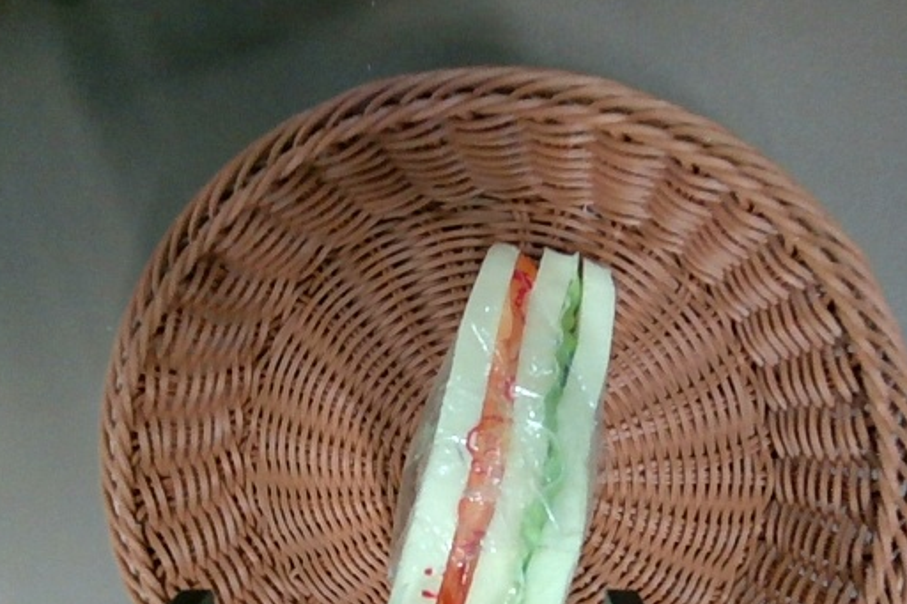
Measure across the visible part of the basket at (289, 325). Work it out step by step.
Actual size ≈ 29.4 cm
Edges: (118, 556), (882, 301)
Apparent size = √((882 − 118)² + (556 − 301)²) = 805 px
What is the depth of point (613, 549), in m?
0.287
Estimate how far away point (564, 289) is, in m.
0.241
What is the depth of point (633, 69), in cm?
26.3
